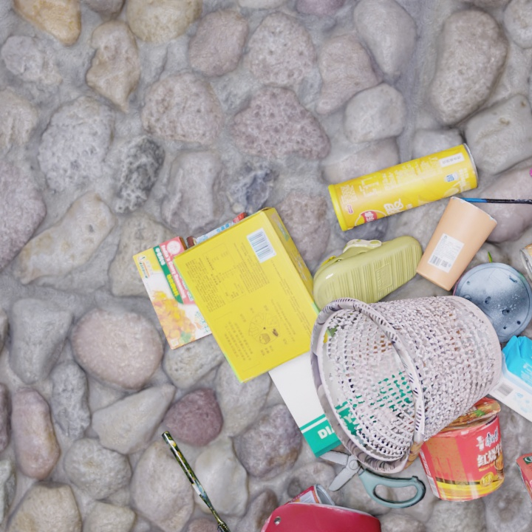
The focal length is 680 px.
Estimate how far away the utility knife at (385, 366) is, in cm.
103.0
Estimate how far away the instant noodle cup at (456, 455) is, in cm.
97.1
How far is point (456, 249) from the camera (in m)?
0.954
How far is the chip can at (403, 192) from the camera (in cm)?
100.1
